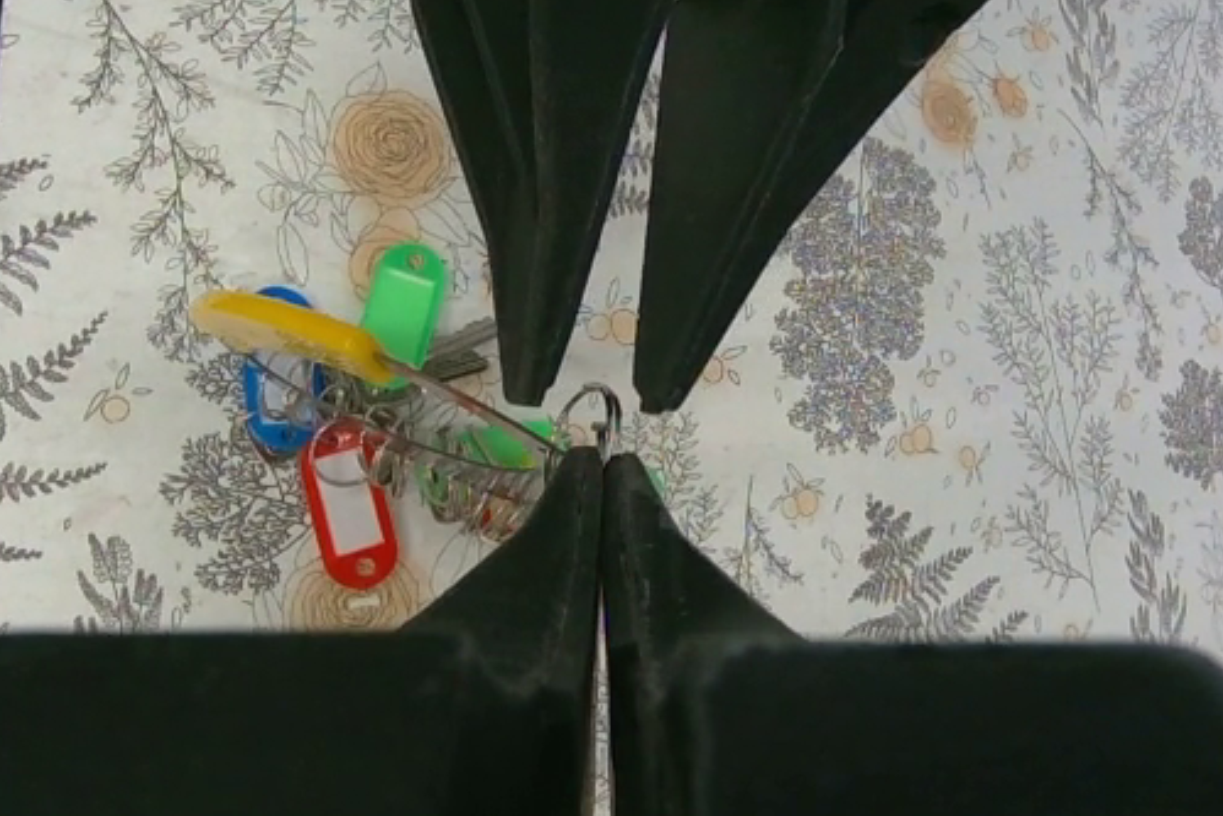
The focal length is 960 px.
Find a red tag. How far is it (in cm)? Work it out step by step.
Pixel: (359, 545)
Opposite edges: (329, 427), (368, 587)
Apparent span = √((368 − 329)² + (587 − 427)²) = 165 px
Real span ≈ 4.9 cm
Distance from the camera = focal length × real span / apparent span = 960 × 4.9 / 165 = 28.5 cm
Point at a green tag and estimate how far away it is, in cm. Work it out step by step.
Pixel: (412, 280)
Opposite edges: (371, 291), (436, 311)
Apparent span = √((436 − 371)² + (311 − 291)²) = 68 px
Real span ≈ 2.1 cm
Distance from the camera = focal length × real span / apparent span = 960 × 2.1 / 68 = 29.6 cm
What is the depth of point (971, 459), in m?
0.386
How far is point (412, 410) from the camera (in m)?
0.301
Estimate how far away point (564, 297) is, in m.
0.148
